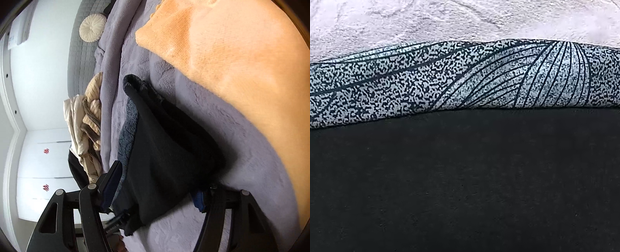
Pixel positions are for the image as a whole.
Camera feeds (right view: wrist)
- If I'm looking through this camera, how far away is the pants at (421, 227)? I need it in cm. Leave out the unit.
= 9.6
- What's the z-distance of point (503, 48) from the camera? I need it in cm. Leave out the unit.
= 12.3
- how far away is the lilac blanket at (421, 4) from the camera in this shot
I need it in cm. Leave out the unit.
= 14.3
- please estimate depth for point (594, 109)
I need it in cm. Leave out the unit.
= 12.1
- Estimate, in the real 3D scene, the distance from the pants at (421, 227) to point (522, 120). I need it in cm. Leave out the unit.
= 6.0
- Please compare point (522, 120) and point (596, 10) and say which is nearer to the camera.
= point (522, 120)
